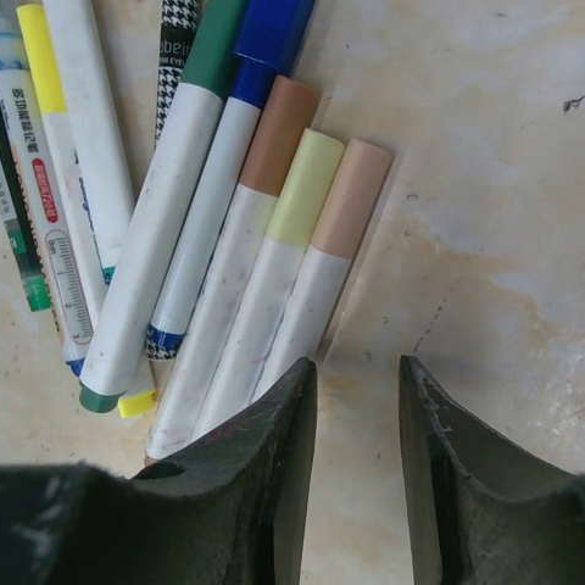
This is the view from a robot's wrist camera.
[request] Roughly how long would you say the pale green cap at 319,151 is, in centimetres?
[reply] Maybe 3.2 centimetres.
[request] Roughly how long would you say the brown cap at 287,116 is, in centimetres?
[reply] Maybe 3.1 centimetres.
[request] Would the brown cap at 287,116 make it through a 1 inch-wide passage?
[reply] Yes
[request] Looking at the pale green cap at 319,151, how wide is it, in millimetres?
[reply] Best guess: 12 millimetres.
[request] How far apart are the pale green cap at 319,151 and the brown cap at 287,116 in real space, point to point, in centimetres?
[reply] Approximately 1.3 centimetres.
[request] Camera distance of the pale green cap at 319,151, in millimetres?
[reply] Roughly 145 millimetres.
